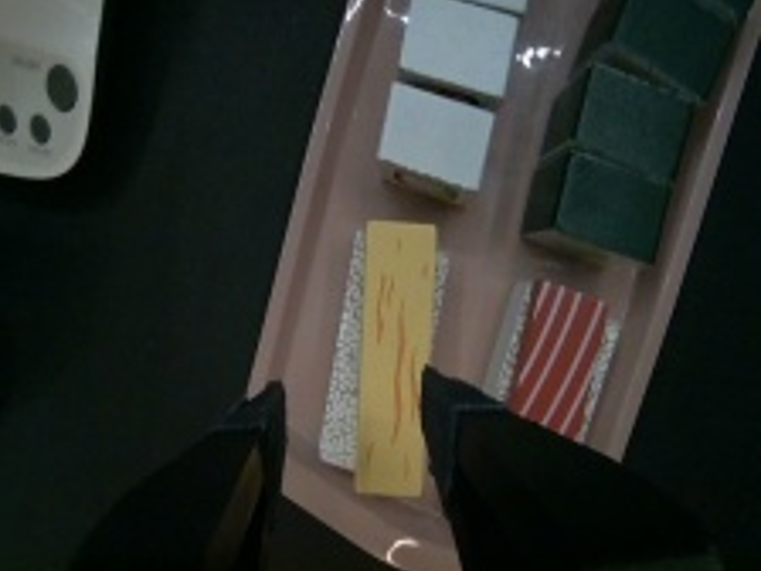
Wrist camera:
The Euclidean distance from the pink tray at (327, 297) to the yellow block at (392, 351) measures 4.2 centimeters.
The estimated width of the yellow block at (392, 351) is 2.4 centimeters.
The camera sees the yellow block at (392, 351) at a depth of 19.9 centimeters.
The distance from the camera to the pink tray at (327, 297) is 22.9 centimeters.
